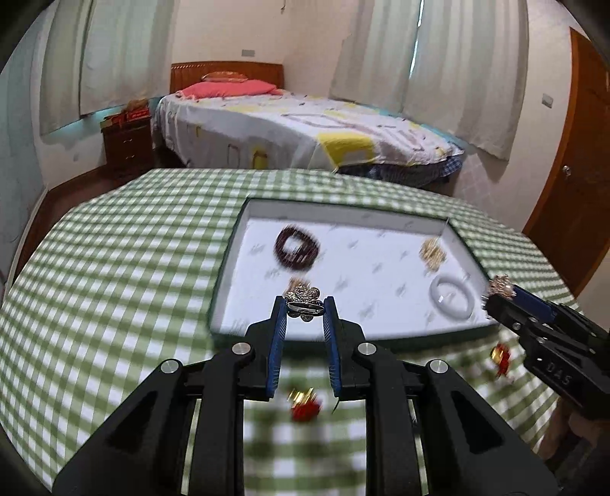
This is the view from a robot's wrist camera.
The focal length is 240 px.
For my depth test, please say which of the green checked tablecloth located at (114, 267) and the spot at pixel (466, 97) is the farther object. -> spot at pixel (466, 97)
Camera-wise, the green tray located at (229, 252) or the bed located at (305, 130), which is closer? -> green tray
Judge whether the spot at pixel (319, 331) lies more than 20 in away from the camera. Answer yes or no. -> no
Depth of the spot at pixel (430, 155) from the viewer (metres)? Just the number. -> 1.011
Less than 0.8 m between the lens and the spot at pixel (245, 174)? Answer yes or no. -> yes
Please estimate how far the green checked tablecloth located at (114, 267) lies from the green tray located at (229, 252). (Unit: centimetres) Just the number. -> 16.2
